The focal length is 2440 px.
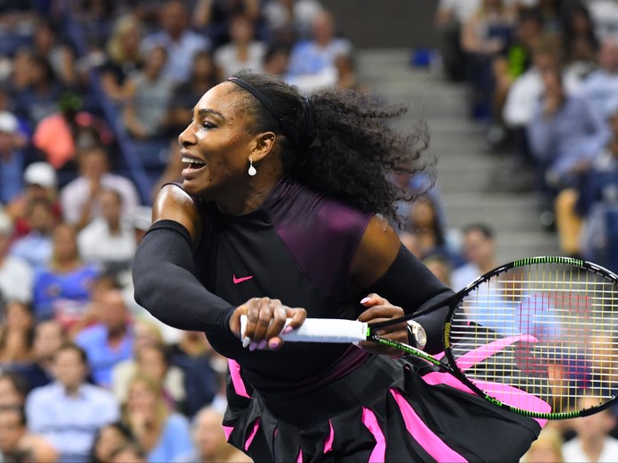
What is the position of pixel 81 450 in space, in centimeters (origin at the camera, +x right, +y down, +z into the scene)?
(-122, 117, 1313)

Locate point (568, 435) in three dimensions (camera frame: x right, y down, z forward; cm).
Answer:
(131, 103, 1237)

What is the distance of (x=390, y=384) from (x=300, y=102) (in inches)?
31.4

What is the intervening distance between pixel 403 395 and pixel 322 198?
0.58 meters

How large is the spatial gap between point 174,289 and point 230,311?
0.20m

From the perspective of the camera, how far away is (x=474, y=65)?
72.7 feet

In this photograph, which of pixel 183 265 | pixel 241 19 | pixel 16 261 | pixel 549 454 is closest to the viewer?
pixel 183 265

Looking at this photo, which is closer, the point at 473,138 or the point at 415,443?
the point at 415,443

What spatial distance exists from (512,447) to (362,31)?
1873cm

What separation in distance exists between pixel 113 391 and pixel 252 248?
25.5 ft

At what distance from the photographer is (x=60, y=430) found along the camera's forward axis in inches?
527

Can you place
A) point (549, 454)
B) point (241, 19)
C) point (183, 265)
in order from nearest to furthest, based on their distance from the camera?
1. point (183, 265)
2. point (549, 454)
3. point (241, 19)

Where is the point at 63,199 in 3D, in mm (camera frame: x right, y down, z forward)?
(-1786, -231, 17806)

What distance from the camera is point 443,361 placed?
22.5 feet

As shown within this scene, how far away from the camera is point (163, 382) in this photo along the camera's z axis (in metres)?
13.5

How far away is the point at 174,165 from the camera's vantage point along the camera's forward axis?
17543 millimetres

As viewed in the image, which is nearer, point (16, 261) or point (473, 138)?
point (16, 261)

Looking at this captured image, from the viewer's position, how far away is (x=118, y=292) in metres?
14.5

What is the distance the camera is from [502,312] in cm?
769

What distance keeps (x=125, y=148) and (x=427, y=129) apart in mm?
12112

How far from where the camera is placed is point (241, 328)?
18.1 feet

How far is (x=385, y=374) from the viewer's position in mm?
6614

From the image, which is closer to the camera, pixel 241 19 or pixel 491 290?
pixel 491 290
